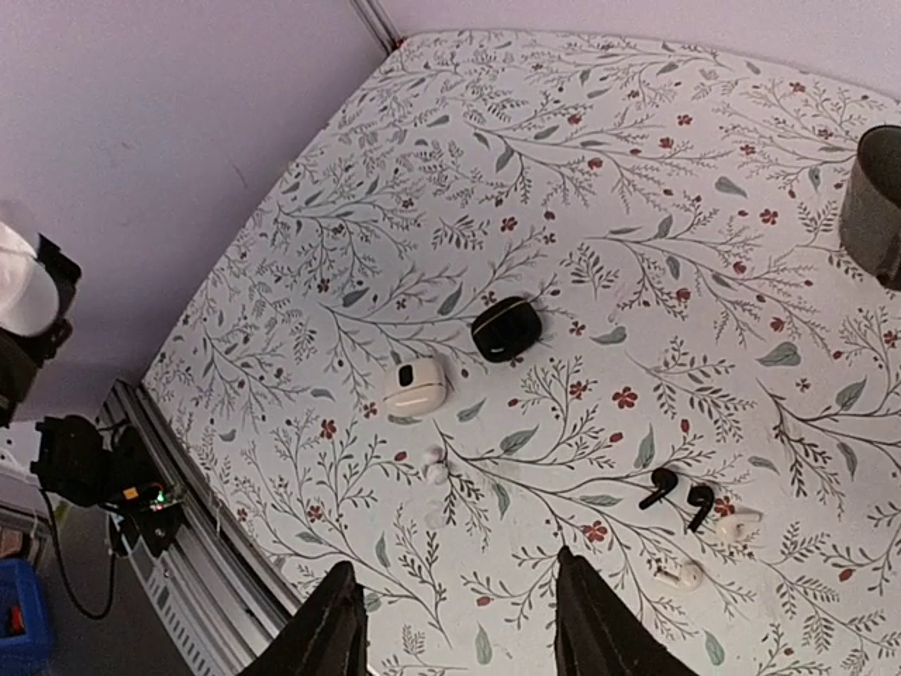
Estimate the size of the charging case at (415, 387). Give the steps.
Physical span ≈ 4.3 cm
Edges: (415, 361), (415, 414)
Apparent span = 414 − 361 = 53 px
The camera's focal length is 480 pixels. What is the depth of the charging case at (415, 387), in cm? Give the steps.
Distance from the camera = focal length × physical span ÷ apparent span = 480 × 4.3 ÷ 53 = 38.9 cm
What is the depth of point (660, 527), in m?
0.276
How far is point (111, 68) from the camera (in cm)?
45.3
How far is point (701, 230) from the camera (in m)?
0.354
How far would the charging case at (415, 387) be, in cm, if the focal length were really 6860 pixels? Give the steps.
Distance from the camera = focal length × physical span ÷ apparent span = 6860 × 4.3 ÷ 53 = 556.6 cm
